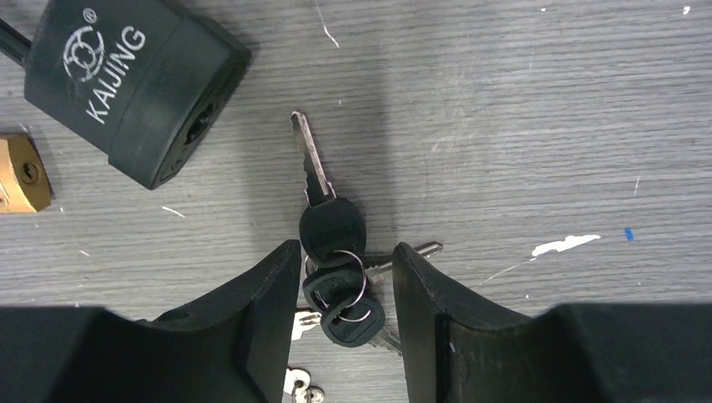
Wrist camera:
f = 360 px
If the slim silver key seen at 320,192 had to go to where the brass padlock seen at 25,195 is, what would the move be in the camera's left/right, up/down and forward/back directions?
Answer: 0.111m left; 0.001m down; 0.009m back
one word, left or right: which side of the black-headed metal key seen at 332,224 is the black rectangular padlock marked KAIJING seen at 134,63 on in the picture?
Answer: Left
